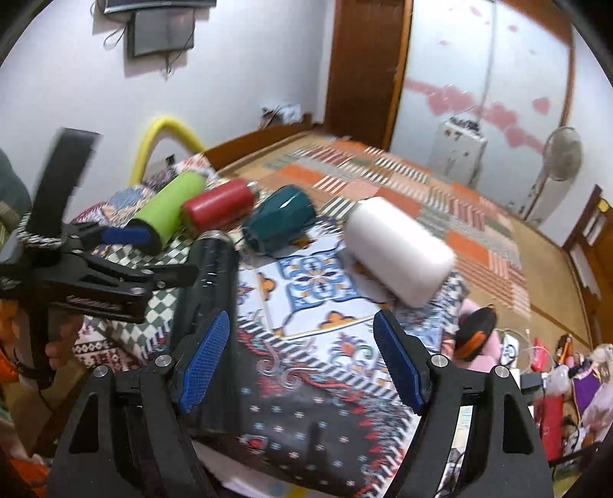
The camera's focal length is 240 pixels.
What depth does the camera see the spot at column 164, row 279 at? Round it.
around 5 inches

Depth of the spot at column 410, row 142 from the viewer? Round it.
around 69 inches

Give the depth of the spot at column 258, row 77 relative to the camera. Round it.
around 60 inches

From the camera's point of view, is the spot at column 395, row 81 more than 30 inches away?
yep

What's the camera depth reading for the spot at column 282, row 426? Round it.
around 6 inches

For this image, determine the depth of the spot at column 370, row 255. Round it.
around 11 inches

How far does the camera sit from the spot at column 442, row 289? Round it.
around 11 inches

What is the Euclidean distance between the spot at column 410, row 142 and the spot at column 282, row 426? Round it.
around 86 inches

